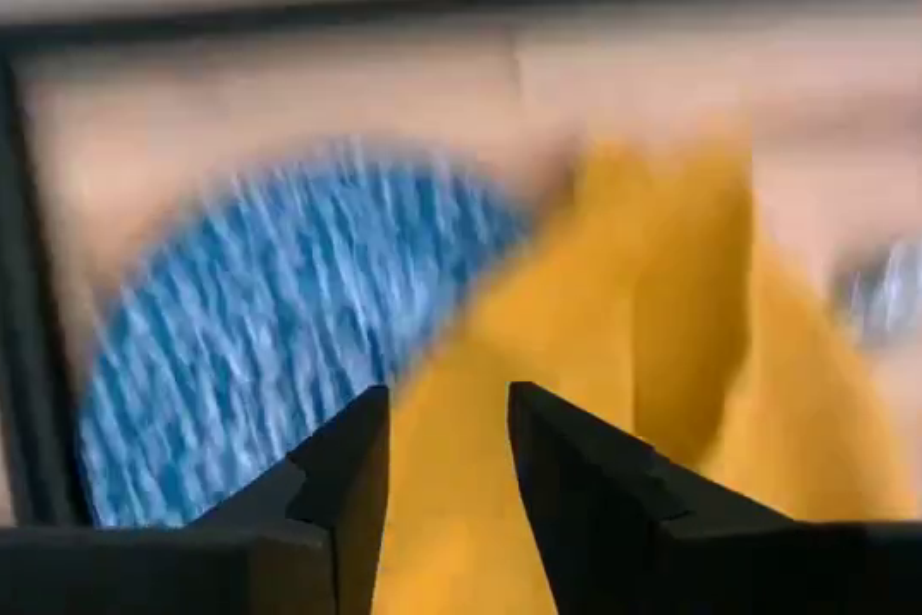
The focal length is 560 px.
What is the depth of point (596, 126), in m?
0.252
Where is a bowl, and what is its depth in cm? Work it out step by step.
Position in the image: (242, 359)
Opposite edges: (80, 453), (454, 174)
Span in pixels = √((454 − 80)² + (453 − 174)²) = 467 px
Real span ≈ 18.9 cm
Depth = focal length × real span / span in pixels = 560 × 18.9 / 467 = 22.7 cm
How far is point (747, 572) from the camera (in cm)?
4.4
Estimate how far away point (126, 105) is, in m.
0.224
